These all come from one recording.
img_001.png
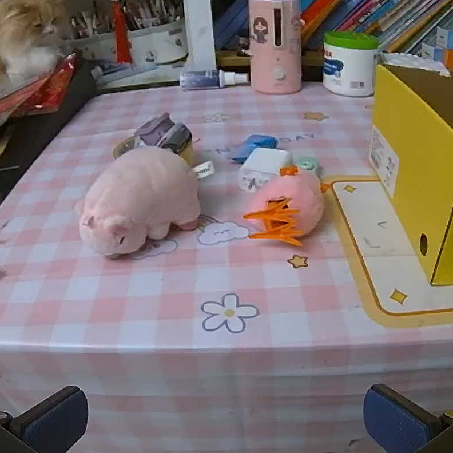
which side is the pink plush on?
left

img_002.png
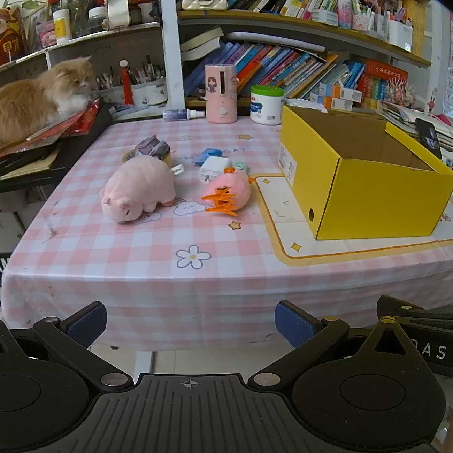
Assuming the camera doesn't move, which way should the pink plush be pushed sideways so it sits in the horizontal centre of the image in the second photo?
right

